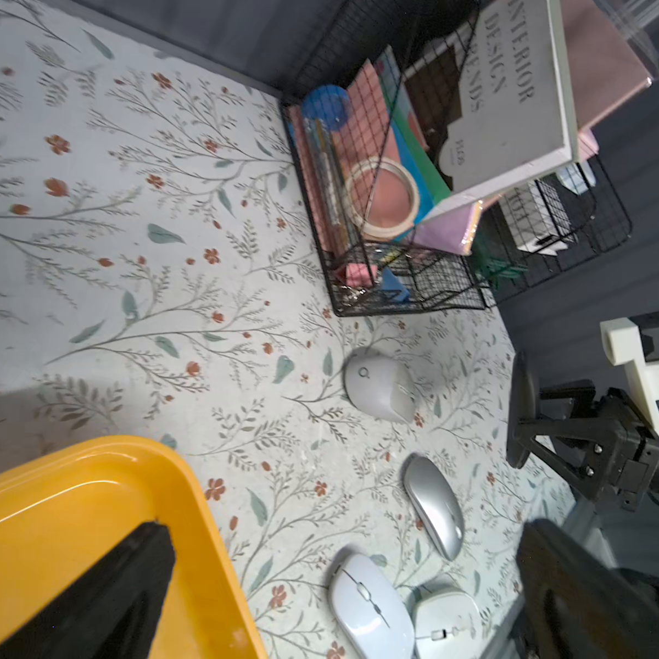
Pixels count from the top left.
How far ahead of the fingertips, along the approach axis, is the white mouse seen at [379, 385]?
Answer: The white mouse seen at [379, 385] is 27.8 centimetres ahead.
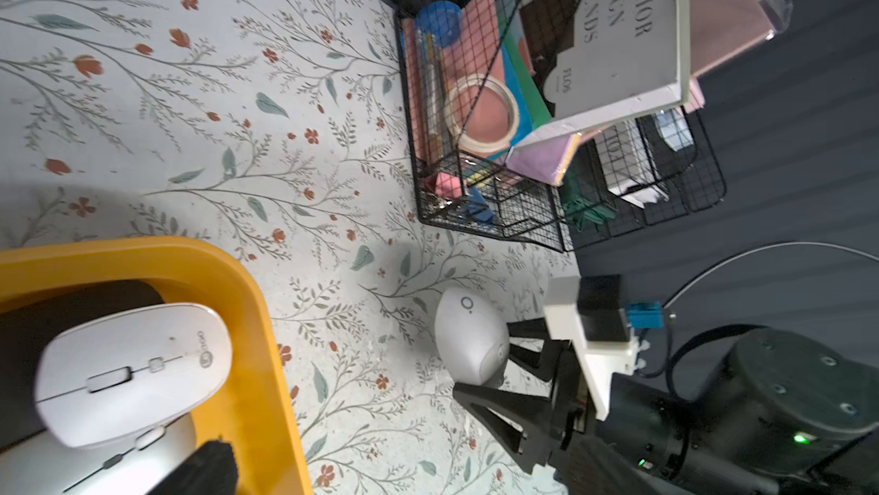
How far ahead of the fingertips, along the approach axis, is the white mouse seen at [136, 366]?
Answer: The white mouse seen at [136, 366] is 7.4 centimetres ahead.
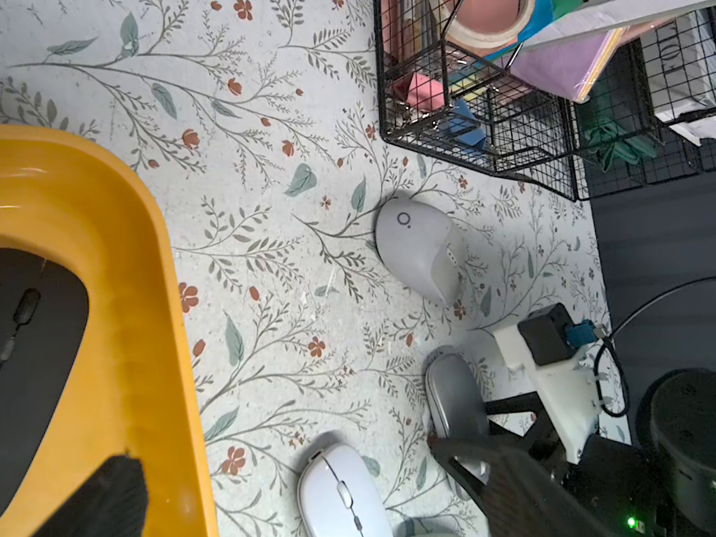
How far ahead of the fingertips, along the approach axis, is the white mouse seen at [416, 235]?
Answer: The white mouse seen at [416, 235] is 26.2 centimetres ahead.
